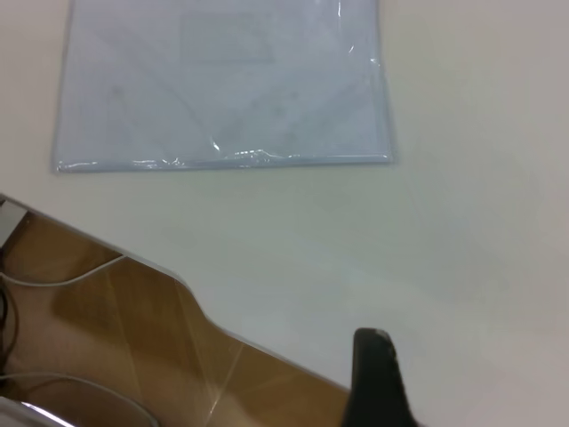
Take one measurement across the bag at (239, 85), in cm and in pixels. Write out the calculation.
Actual span ≈ 31.8 cm
Edge pixels: (60, 85), (385, 85)
Span in the image = 385 − 60 = 325 px
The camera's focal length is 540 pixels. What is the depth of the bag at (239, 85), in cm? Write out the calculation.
Depth = focal length × actual span ÷ span in the image = 540 × 31.8 ÷ 325 = 52.8 cm
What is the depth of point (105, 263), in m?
1.35
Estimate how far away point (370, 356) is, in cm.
10.9
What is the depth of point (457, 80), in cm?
54.1
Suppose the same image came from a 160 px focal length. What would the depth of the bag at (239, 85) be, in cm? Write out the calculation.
Depth = focal length × actual span ÷ span in the image = 160 × 31.8 ÷ 325 = 15.7 cm
